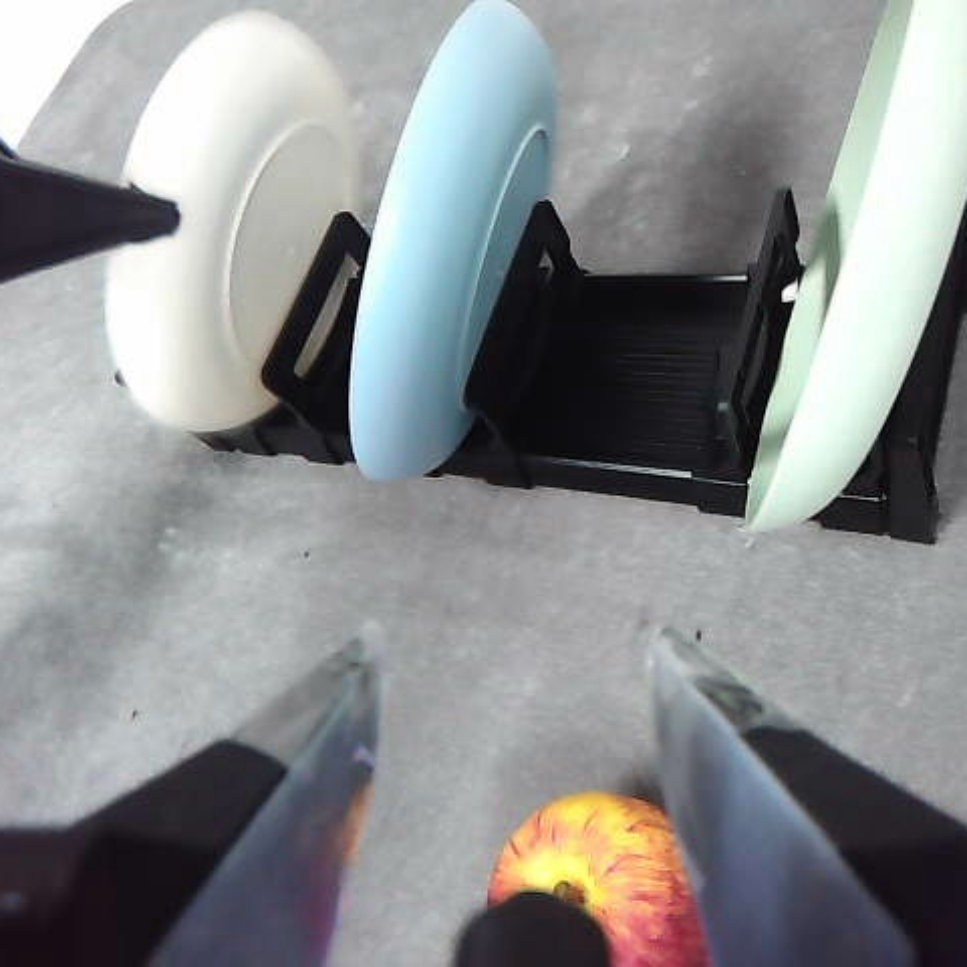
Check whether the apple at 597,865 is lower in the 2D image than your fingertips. yes
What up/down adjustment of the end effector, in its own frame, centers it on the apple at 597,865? 14 centimeters down
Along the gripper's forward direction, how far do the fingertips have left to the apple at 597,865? 10 centimeters
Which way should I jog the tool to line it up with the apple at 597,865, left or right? right
